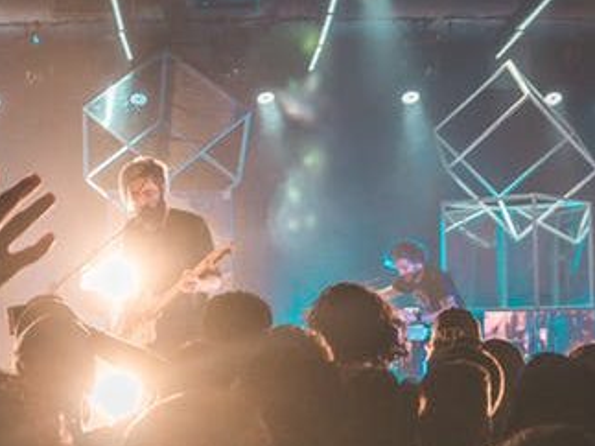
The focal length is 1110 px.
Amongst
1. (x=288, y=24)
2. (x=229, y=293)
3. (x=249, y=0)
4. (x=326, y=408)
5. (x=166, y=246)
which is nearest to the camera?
(x=326, y=408)

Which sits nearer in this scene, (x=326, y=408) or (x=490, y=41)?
(x=326, y=408)

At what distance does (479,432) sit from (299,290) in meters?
13.6

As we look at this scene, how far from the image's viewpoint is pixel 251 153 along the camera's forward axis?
16401 millimetres

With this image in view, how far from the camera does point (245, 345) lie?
319 centimetres

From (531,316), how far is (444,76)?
4.41m

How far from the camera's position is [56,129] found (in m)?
16.4

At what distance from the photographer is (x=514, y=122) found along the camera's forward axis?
16364 mm

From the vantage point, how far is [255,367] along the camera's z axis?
9.21 feet

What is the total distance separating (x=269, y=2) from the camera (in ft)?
44.1

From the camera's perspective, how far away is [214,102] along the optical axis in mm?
15722

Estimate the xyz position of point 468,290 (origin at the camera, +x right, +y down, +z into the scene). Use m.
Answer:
(2.54, 1.01, 16.85)

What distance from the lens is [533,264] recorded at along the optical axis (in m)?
16.0

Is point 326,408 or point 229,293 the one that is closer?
point 326,408

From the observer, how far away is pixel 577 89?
16.2 metres

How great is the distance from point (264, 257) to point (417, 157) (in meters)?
2.69

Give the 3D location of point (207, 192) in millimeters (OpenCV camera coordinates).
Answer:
(-1304, -434, 15877)

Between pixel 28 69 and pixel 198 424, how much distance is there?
48.2 feet

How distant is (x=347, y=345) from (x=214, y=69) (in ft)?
38.9

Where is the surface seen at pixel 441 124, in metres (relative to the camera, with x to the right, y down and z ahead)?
(2.01, -1.39, 15.96)

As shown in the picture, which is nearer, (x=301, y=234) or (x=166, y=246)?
(x=166, y=246)

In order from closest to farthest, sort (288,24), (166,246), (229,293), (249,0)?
1. (229,293)
2. (166,246)
3. (249,0)
4. (288,24)

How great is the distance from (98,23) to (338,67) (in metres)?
3.53
